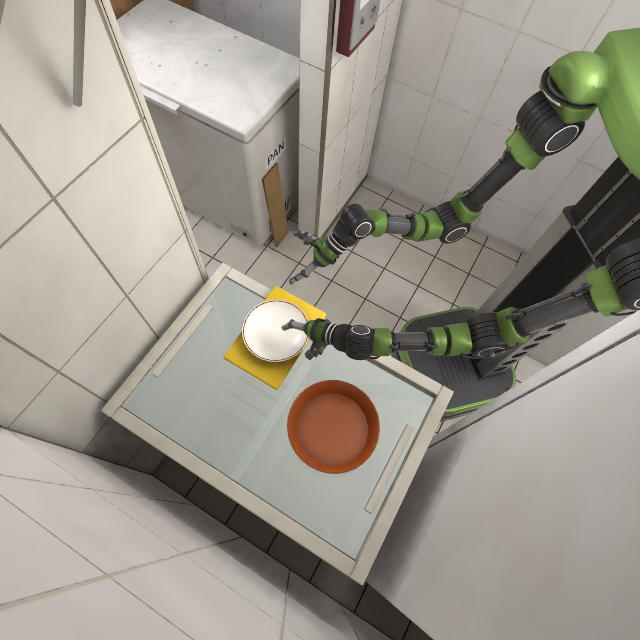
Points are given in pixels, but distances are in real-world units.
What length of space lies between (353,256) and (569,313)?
162.7 cm

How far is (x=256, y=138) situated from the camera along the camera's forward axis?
185.0 cm

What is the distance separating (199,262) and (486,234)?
6.231 ft

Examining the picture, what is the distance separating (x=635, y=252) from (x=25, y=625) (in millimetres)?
1081

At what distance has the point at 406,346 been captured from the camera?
3.813 feet

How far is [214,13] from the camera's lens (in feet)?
7.903

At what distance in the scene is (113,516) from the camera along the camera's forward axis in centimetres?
85.3

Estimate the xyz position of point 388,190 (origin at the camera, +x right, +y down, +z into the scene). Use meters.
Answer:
(0.432, -0.817, 2.765)

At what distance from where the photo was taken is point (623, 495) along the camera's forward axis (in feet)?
1.659

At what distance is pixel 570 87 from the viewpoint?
944mm

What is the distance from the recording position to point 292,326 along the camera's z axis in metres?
1.263

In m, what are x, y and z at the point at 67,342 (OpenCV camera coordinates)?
(-0.599, 0.053, 1.039)

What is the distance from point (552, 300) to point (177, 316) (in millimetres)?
1113

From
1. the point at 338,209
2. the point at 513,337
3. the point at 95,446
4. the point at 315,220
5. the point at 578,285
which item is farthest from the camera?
the point at 338,209

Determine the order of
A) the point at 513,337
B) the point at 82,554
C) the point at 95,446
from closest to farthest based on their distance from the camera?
the point at 82,554, the point at 513,337, the point at 95,446

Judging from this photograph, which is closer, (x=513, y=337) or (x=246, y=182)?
(x=513, y=337)

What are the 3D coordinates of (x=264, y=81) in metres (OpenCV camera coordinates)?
(-0.239, -1.028, 1.888)

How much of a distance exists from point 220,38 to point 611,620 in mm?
2338

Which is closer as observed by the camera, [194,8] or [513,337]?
[513,337]

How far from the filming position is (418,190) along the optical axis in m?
2.658

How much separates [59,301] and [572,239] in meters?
1.353

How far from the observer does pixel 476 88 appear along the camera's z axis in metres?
1.983

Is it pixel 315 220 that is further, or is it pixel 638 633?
pixel 315 220
